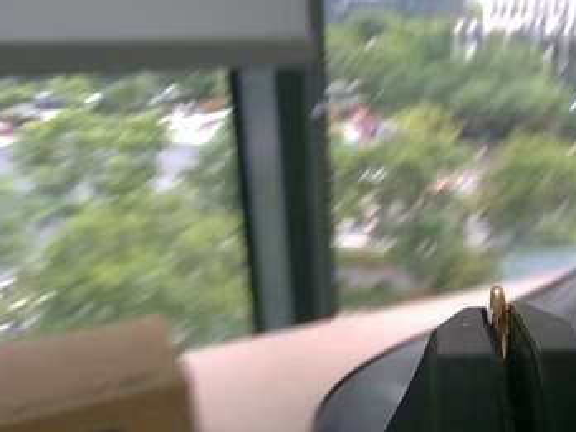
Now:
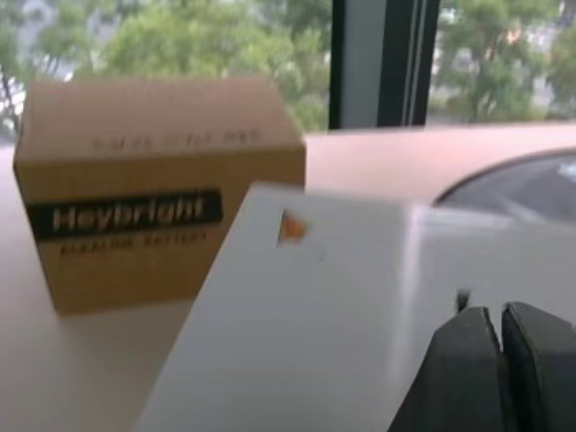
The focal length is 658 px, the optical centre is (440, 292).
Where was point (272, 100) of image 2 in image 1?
[163, 340]
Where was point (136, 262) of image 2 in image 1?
out of view
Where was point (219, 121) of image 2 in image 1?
[115, 368]
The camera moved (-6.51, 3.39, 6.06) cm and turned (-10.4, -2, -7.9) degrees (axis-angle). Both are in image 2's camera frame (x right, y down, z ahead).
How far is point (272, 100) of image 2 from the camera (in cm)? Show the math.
In image 1: (163, 340)
Lens distortion: small
With the camera's turn undone = (163, 340) rotated by (10.4, 2, 7.9) degrees = (192, 184)
Disparity in y = 184 − 100 = 84 px
Pixels from centre = 184 − 292 = -108 px
Depth = (focal length × move down − pixels from centre × move ahead) / disparity = (658 × 3.39 − (-108) × 6.06) / 84 = (2230.62 − (-654.48)) / 84 = 2885.1 / 84 = 34.3 cm
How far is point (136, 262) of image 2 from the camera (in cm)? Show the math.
In image 1: out of view, so can't triangulate
Depth ≈ 30.4 cm
